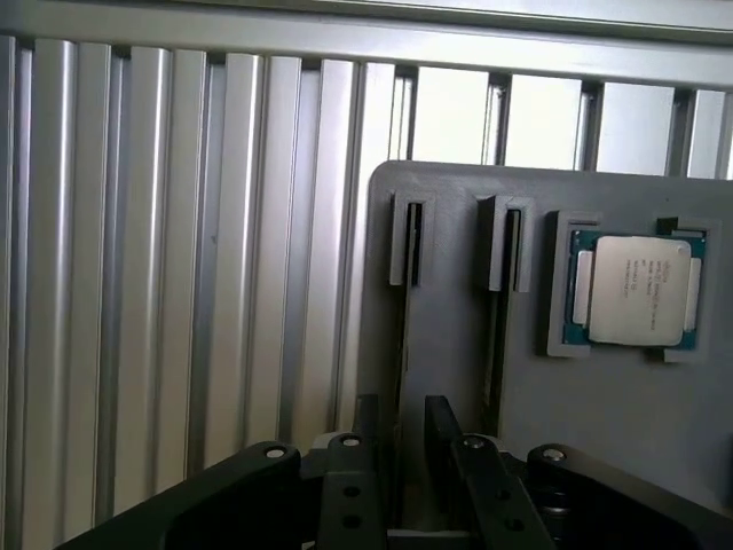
[request] I need to know: is the grey holder near (458, 379) over 77 millimetres from the camera?
[reply] yes
[request] Distance of the ram near (403, 332) from the lens? A rough figure will do. Say it as you would aloud.
[reply] one hundred seventy-nine millimetres
[request] I'm wondering how far the ram near (403, 332) is from the grey holder near (458, 379). A rough figure will do. Say it as you would aloud.
[reply] thirty-four millimetres
[request] Please determine how far apart the point at (141, 363) and the processor chip near (636, 290) are. A rough figure will do. Say it as you would aloud.
[reply] two hundred seven millimetres
[request] From where this photo was taken, how far away is the processor chip near (636, 290)? A rough figure will do. Say it as you would aloud.
[reply] one hundred seventy-three millimetres
